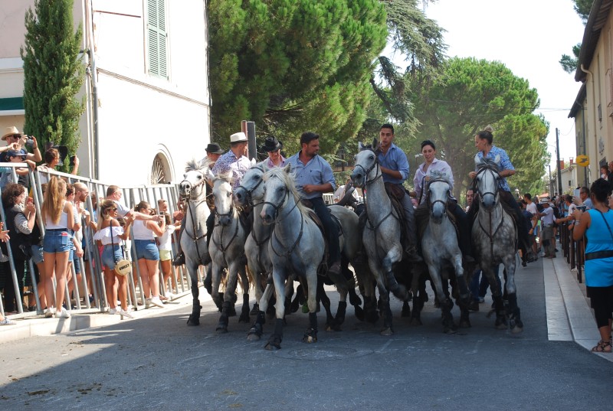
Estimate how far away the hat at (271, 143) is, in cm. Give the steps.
Edge pixels: (261, 146), (282, 146)
True size ≈ 26.5 cm
Size in the image = 282 − 261 = 21 px
Focal length ≈ 1020 px
Distance = focal length × true size ÷ size in the image = 1020 × 26.5 ÷ 21 = 1287.1 cm
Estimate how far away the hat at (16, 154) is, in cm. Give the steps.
Edge pixels: (4, 153), (27, 155)
True size ≈ 29.6 cm
Size in the image = √((27 − 4)² + (155 − 153)²) = 23 px
Distance = focal length × true size ÷ size in the image = 1020 × 29.6 ÷ 23 = 1312.7 cm
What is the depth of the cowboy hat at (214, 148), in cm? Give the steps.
Edge pixels: (205, 149), (223, 151)
True size ≈ 25.7 cm
Size in the image = √((223 − 205)² + (151 − 149)²) = 18 px
Distance = focal length × true size ÷ size in the image = 1020 × 25.7 ÷ 18 = 1456.3 cm
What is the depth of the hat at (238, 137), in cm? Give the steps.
Edge pixels: (229, 138), (246, 136)
True size ≈ 21.4 cm
Size in the image = √((246 − 229)² + (138 − 136)²) = 17 px
Distance = focal length × true size ÷ size in the image = 1020 × 21.4 ÷ 17 = 1284.0 cm
